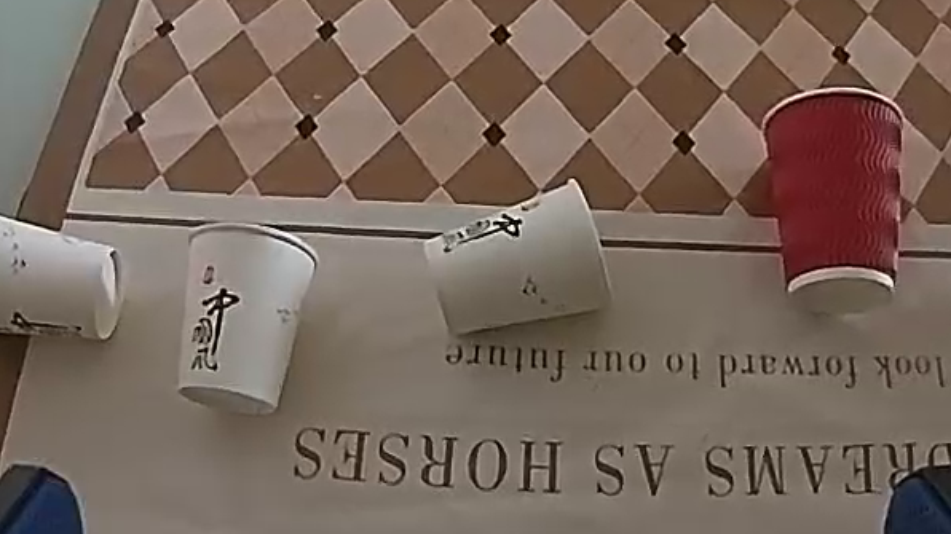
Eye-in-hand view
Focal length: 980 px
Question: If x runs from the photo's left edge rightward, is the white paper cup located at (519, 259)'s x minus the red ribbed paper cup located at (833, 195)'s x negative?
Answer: Yes.

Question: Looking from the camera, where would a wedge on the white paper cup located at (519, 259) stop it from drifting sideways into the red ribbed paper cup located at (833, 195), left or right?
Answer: Right.

